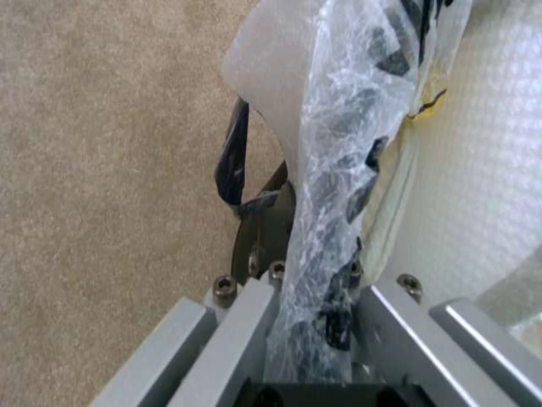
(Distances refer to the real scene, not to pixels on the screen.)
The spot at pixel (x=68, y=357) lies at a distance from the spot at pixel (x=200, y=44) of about 37 cm.
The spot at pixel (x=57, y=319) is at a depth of 29 cm.
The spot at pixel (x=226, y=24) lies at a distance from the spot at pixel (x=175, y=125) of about 18 cm.
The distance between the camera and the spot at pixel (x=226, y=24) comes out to 47 cm.
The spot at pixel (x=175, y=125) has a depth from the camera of 39 cm.
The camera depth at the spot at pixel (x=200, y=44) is 44 cm.
